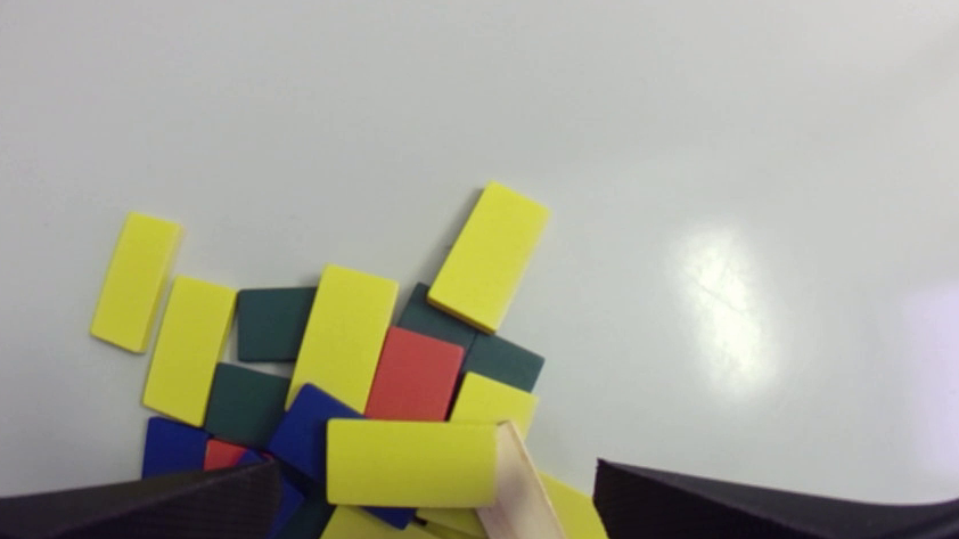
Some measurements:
Query: depth from camera for the yellow domino brick @ (484, 266)
Use a full sentence.
Result: The yellow domino brick @ (484, 266) lies at roughly 14.0cm from the camera.
Query: Let's figure out how wide the yellow domino brick @ (484, 266) is. Use a full sentence.
Result: The real-world width of the yellow domino brick @ (484, 266) is close to 2.0cm.
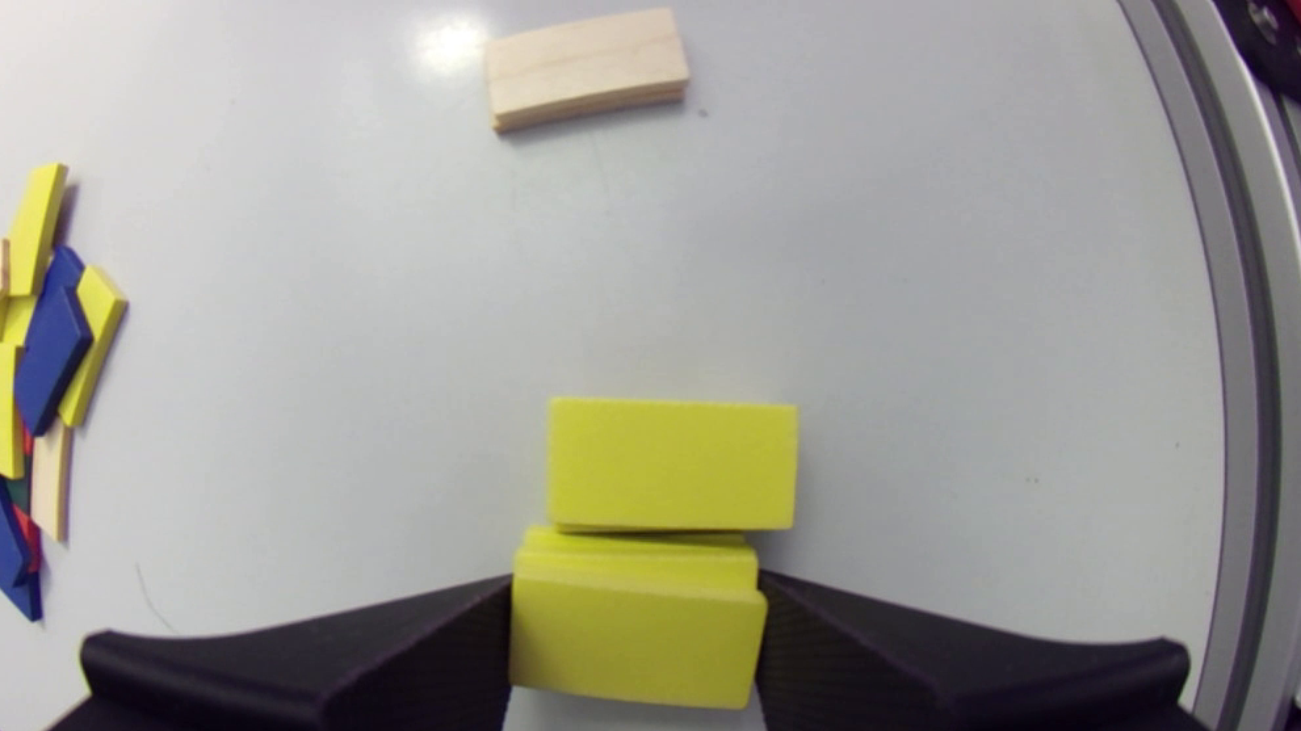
Query: depth from camera for the yellow domino brick @ (659, 463)
Use a full sentence.
Result: The yellow domino brick @ (659, 463) lies at roughly 10.4cm from the camera.
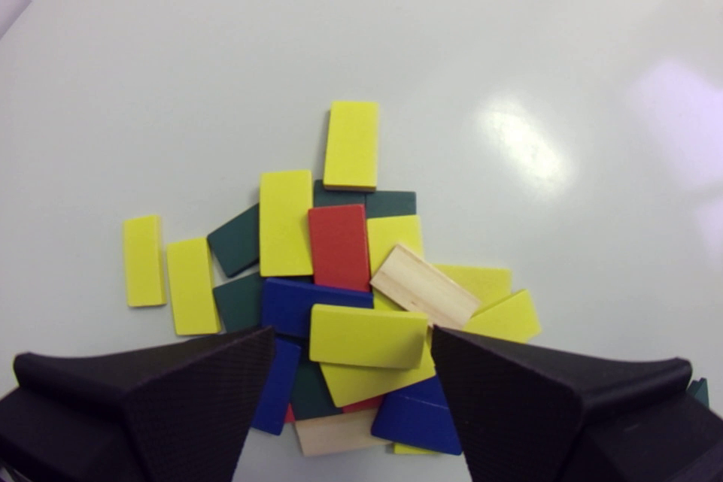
Query: depth from camera for the yellow domino brick @ (287, 185)
Use a full sentence.
Result: The yellow domino brick @ (287, 185) lies at roughly 13.2cm from the camera.
